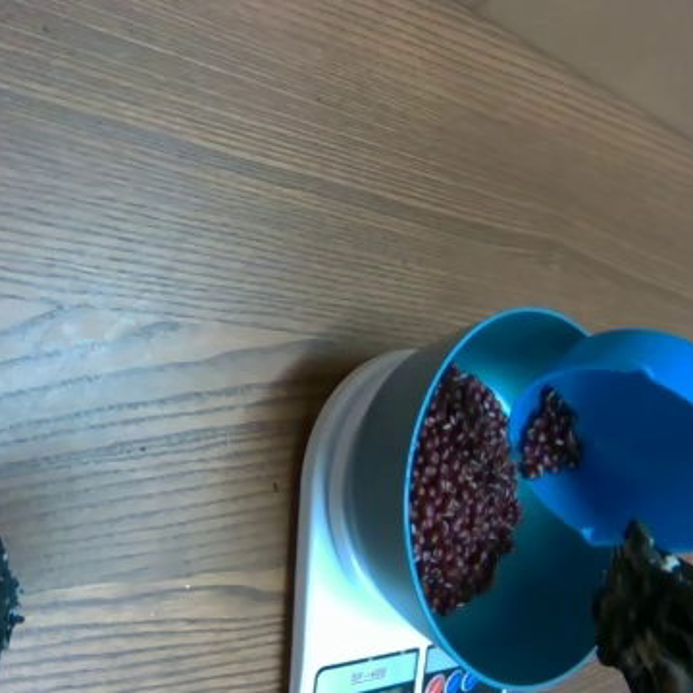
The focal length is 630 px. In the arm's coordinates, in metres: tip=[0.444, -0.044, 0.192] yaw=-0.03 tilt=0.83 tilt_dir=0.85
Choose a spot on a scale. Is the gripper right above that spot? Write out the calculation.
Scale: pixel (362, 653)
Spot straight below the gripper: (42, 485)
Gap right in the picture ~ 0.154 m
Gap up in the picture ~ -0.086 m
Picture right, in the arm's axes = (cos(yaw), sin(yaw)) = (cos(-0.03), sin(-0.03)) = (1.000, -0.030)
Picture up, in the arm's axes = (-sin(yaw), cos(yaw)) = (0.030, 1.000)
Move = gap right * picture right + gap up * picture up = 0.154 * (1.000, -0.030) + (-0.086) * (0.030, 1.000) = (0.151, -0.091) m
Target = tip + move = (0.444, -0.044) + (0.151, -0.091) = (0.595, -0.135) m
Length of the move = sqrt(0.151**2 + (-0.091)**2) = 0.176 m
Lined up (within 0.02 m)? 0.176 >= 0.02, so no
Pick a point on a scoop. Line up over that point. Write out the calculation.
Scoop: pixel (657, 401)
Spot straight below the gripper: (42, 485)
Gap right in the picture ~ 0.173 m
Gap up in the picture ~ 0.035 m
Picture right, in the arm's axes = (cos(yaw), sin(yaw)) = (cos(-0.03), sin(-0.03)) = (1.000, -0.030)
Picture up, in the arm's axes = (-sin(yaw), cos(yaw)) = (0.030, 1.000)
Move = gap right * picture right + gap up * picture up = 0.173 * (1.000, -0.030) + 0.035 * (0.030, 1.000) = (0.174, 0.030) m
Target = tip + move = (0.444, -0.044) + (0.174, 0.030) = (0.618, -0.014) m
Length of the move = sqrt(0.174**2 + 0.030**2) = 0.177 m
Lined up already (within 0.02 m)? 0.177 >= 0.02, so no
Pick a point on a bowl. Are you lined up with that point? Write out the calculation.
Bowl: pixel (516, 636)
Spot straight below the gripper: (42, 485)
Gap right in the picture ~ 0.208 m
Gap up in the picture ~ -0.074 m
Picture right, in the arm's axes = (cos(yaw), sin(yaw)) = (cos(-0.03), sin(-0.03)) = (1.000, -0.030)
Picture up, in the arm's axes = (-sin(yaw), cos(yaw)) = (0.030, 1.000)
Move = gap right * picture right + gap up * picture up = 0.208 * (1.000, -0.030) + (-0.074) * (0.030, 1.000) = (0.206, -0.080) m
Target = tip + move = (0.444, -0.044) + (0.206, -0.080) = (0.650, -0.124) m
Length of the move = sqrt(0.206**2 + (-0.080)**2) = 0.221 m
Lined up (within 0.02 m)? 0.221 >= 0.02, so no
